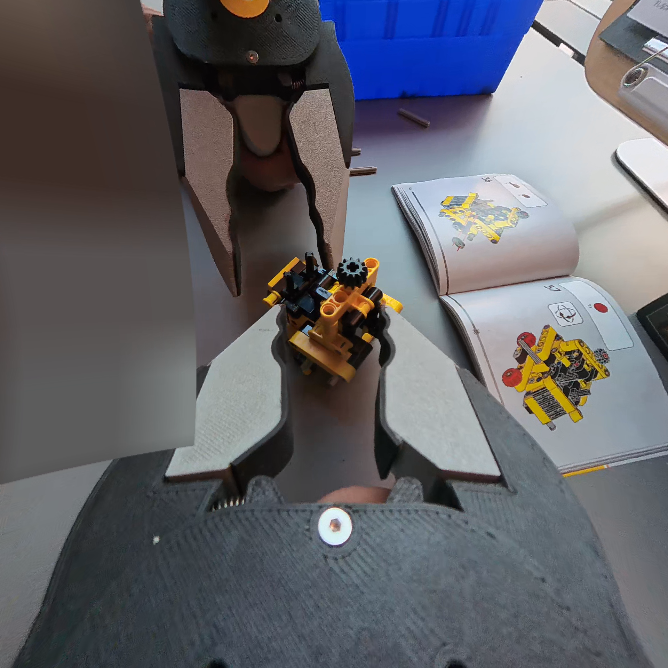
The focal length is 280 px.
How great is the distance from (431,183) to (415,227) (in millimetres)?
57

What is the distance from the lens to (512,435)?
71 mm

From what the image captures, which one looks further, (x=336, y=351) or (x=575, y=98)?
(x=575, y=98)

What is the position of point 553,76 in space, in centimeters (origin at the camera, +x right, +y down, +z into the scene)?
(26.8, -31.5, 34.2)

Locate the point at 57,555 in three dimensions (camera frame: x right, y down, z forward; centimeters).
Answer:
(-13.1, 10.5, 13.3)

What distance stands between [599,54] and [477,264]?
20.1cm

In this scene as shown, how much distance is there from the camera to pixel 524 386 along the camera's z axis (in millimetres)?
160

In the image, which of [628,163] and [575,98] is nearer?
[628,163]

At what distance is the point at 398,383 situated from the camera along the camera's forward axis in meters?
0.086

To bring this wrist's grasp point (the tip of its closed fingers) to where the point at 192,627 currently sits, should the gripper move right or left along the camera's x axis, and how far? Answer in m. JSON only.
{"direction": "left", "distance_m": 0.019}

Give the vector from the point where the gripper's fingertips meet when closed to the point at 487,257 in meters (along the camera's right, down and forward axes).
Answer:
(0.107, -0.039, 0.042)

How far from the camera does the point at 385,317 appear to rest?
12.1cm

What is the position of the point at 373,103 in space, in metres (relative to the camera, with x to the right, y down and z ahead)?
(0.044, -0.258, 0.314)

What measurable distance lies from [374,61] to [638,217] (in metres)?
0.282

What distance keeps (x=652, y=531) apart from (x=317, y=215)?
23.2cm

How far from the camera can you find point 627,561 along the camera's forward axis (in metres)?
0.131

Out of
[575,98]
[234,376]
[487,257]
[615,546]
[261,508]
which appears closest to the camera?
[261,508]

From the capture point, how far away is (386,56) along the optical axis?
279 mm

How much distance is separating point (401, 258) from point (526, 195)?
0.110 m

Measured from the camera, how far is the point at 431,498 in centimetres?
6.6

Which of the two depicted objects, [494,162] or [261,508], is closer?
[261,508]

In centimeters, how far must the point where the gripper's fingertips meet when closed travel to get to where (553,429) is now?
13.7

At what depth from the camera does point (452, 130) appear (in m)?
0.290

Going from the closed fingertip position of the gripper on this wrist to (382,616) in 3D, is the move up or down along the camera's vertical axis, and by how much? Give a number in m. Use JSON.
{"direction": "down", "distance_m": 0.055}

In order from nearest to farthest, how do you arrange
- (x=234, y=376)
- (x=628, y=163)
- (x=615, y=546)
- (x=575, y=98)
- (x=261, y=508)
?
1. (x=261, y=508)
2. (x=234, y=376)
3. (x=615, y=546)
4. (x=628, y=163)
5. (x=575, y=98)

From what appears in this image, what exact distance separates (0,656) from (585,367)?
31.2 centimetres

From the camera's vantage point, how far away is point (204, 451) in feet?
0.218
